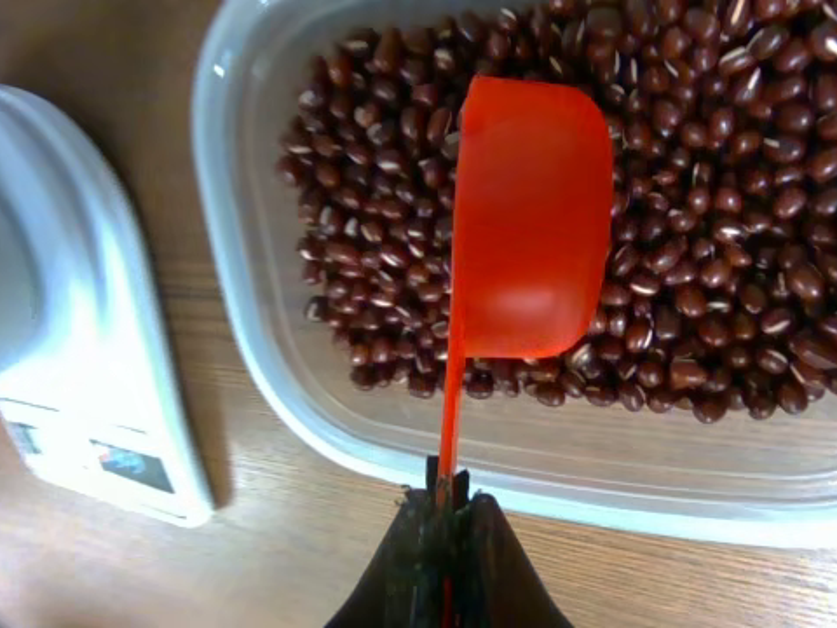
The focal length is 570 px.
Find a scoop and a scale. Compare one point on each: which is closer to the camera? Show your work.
Scoop: at (532, 197), depth: about 9.9 cm
Scale: at (84, 389), depth: about 28.5 cm
Depths: 9.9 < 28.5
Answer: scoop
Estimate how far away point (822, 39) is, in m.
0.10
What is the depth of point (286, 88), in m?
0.13
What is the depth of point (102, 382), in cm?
27.5
